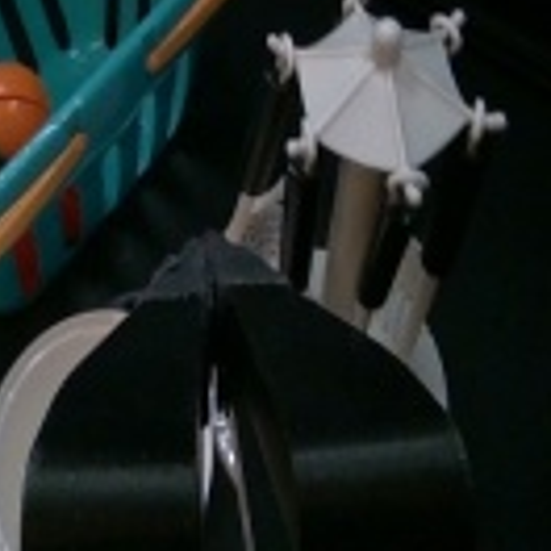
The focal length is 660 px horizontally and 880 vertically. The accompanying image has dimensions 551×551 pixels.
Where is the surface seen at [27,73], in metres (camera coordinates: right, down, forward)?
(-0.170, -0.104, 0.425)

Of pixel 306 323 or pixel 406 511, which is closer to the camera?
pixel 406 511

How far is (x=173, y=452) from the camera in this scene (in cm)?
7.6

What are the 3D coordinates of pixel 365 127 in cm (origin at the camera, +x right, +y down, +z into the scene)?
(3.0, -3.8, 22.7)

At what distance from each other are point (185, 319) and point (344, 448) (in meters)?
0.035

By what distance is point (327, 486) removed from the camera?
76 mm

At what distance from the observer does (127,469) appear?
0.074 metres

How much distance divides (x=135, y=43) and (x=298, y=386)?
0.270 meters

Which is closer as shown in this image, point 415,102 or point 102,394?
point 102,394

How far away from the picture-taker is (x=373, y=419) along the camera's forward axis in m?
0.083

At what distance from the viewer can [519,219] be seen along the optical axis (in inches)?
18.05

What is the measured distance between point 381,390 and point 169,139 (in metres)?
0.392

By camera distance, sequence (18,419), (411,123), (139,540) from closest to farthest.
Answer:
1. (139,540)
2. (411,123)
3. (18,419)

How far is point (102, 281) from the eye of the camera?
1.399ft

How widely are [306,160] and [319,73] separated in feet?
0.091

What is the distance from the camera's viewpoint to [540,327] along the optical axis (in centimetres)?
42.5

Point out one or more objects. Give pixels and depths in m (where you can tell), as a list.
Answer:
- white-topped utensil rack [373, 98]: 0.229 m
- white plate [39, 423]
- teal basket [2, 39]: 0.450 m

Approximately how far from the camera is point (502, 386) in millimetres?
408
